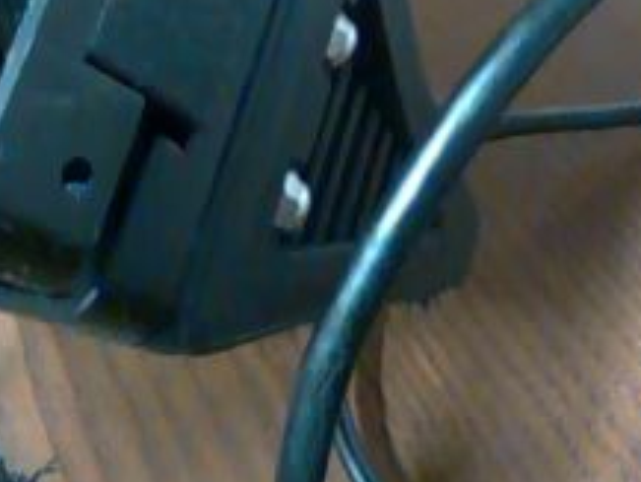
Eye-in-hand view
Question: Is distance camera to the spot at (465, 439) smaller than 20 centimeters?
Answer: yep

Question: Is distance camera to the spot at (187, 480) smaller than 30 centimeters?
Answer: yep

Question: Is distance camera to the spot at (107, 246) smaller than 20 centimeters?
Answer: yep

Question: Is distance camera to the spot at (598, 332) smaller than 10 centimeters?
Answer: nope

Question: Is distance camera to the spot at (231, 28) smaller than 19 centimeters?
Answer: yep

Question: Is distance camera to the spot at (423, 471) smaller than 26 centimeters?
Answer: yep

